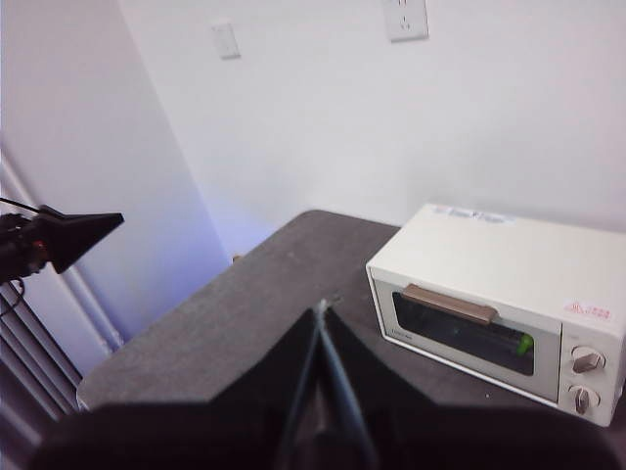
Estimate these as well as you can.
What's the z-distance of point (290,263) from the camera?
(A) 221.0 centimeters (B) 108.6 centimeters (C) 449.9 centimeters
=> B
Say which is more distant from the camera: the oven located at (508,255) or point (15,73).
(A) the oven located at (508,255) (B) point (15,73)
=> B
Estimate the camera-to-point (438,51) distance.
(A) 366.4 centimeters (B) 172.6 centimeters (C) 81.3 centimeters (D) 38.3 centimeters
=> C
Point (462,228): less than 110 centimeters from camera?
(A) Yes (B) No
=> A
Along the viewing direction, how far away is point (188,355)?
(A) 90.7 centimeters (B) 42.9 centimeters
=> A
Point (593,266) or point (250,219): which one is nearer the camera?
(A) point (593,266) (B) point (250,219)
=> A
